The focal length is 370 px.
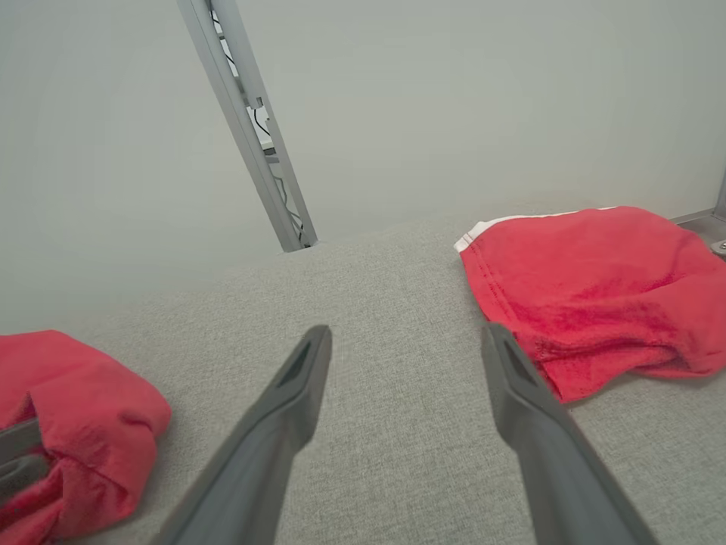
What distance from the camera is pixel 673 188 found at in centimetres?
79.1

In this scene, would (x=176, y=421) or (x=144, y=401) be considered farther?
(x=176, y=421)

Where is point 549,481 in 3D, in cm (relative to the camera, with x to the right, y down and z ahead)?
(3.2, 3.6, 5.8)

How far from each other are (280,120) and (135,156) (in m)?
0.237

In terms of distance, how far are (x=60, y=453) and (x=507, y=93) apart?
742mm

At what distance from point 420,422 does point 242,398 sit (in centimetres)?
11.5

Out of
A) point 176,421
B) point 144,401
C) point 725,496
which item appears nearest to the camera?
point 725,496

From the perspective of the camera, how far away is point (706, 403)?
163 millimetres

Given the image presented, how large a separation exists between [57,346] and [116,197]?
20.19 inches

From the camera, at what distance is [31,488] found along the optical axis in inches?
6.67

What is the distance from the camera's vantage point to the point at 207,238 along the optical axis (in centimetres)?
72.0

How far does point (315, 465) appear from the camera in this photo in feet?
0.613

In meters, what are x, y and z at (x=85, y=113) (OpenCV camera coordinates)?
(-0.414, -0.237, 0.607)

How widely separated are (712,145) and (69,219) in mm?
1270

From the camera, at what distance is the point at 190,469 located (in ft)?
0.664

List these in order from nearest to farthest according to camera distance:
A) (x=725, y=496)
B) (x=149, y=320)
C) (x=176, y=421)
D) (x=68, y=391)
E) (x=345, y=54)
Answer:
(x=725, y=496)
(x=68, y=391)
(x=176, y=421)
(x=149, y=320)
(x=345, y=54)

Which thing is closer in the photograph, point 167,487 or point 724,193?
point 167,487

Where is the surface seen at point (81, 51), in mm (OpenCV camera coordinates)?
(-396, -310, 573)

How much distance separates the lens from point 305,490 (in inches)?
6.99

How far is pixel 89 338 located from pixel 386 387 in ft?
0.994

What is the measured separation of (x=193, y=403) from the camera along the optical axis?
245 millimetres

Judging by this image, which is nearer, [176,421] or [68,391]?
[68,391]

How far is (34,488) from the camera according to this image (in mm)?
169
